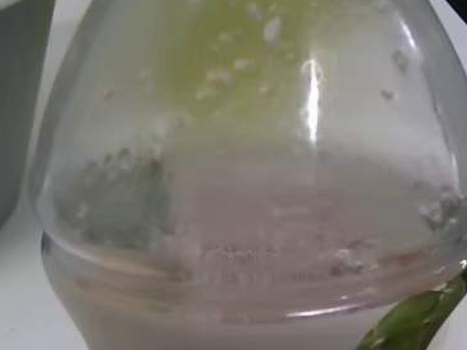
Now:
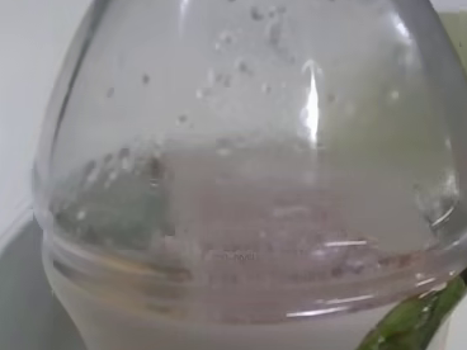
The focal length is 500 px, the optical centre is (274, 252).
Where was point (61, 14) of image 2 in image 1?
out of view
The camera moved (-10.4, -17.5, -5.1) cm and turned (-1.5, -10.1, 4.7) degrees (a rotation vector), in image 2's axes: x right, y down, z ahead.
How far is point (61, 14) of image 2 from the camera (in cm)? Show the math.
In image 1: out of view, so can't triangulate
Depth: about 62.1 cm
